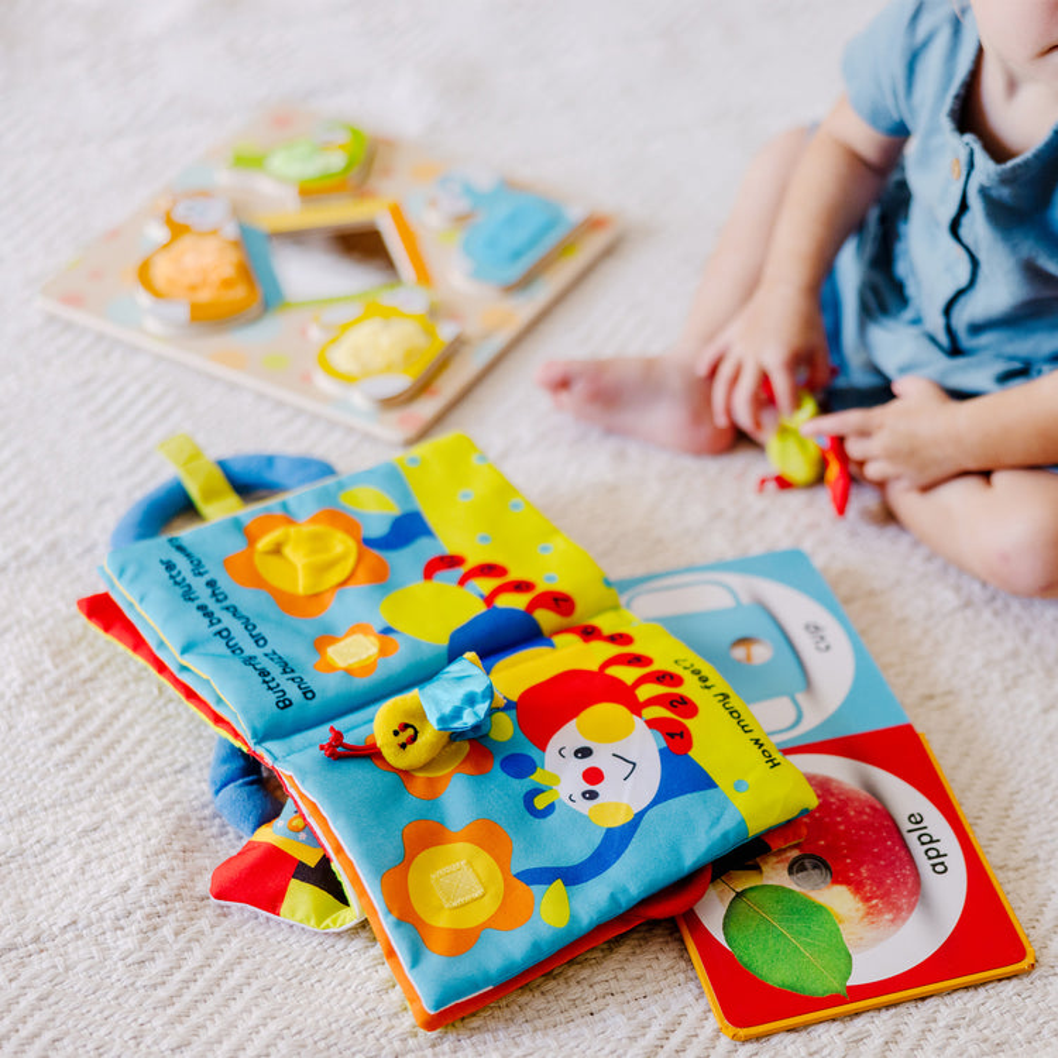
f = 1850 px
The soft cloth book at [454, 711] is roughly 0.203 metres across.
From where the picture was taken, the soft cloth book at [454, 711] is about 0.885 metres away.
